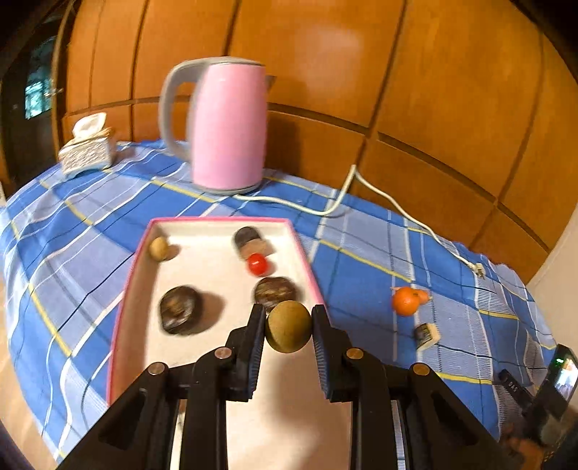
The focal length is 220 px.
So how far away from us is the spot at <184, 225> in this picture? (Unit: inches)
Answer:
About 11 in.
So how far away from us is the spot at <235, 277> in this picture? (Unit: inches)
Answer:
About 10 in.
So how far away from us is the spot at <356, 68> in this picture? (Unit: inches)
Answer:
About 13 in.
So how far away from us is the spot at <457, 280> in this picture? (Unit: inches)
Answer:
About 13 in.
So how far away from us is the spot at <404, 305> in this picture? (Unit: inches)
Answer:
About 10 in.
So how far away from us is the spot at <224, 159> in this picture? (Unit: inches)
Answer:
About 13 in.
